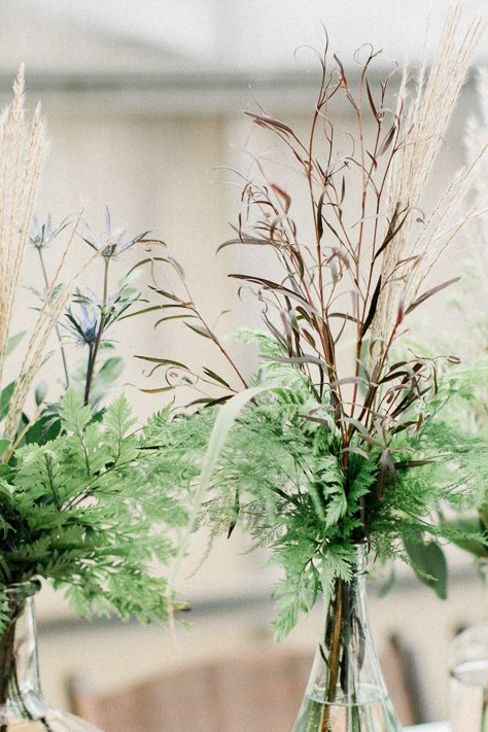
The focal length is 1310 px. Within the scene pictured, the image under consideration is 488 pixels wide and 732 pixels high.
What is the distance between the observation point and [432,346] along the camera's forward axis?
1.10 metres

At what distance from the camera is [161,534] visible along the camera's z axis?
93 cm

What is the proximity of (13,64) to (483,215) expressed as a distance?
1.90m

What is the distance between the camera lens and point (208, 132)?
286 centimetres

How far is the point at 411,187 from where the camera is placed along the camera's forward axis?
2.76 ft

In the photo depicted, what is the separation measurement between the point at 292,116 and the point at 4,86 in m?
0.64

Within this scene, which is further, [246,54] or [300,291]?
[246,54]

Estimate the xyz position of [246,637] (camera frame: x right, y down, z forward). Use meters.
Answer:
(0.01, 0.60, 2.88)

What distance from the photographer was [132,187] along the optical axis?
281 cm

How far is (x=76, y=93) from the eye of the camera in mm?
2751

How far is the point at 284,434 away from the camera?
33.2 inches

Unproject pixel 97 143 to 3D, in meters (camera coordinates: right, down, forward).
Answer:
(-0.31, -0.47, 2.79)

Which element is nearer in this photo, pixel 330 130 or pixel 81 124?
pixel 330 130

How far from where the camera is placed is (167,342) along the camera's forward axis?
2.83m

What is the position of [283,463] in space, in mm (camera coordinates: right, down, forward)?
(25, 62, 832)

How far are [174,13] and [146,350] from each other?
2.31 feet

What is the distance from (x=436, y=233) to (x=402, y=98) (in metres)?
0.09

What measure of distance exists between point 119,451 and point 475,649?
38 centimetres

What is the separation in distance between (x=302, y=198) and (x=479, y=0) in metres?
0.64

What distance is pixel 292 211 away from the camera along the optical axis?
280 centimetres
